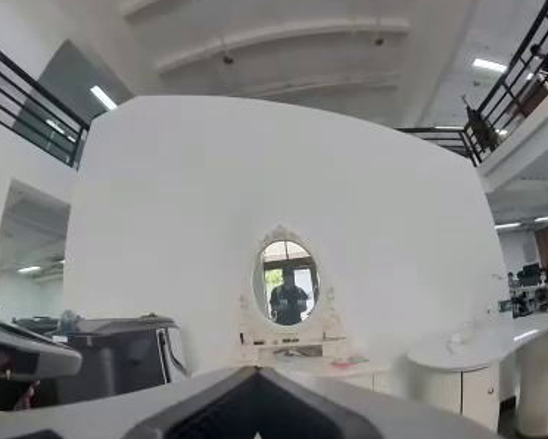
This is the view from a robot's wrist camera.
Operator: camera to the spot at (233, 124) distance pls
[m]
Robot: 1.95
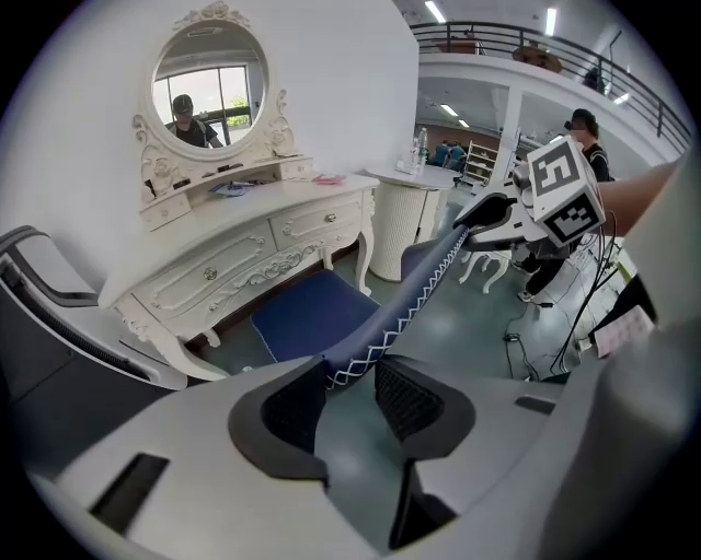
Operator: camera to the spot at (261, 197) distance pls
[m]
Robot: 0.47
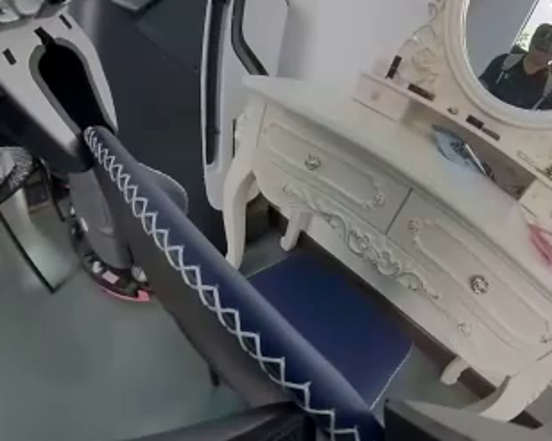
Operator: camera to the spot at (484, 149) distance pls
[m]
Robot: 0.58
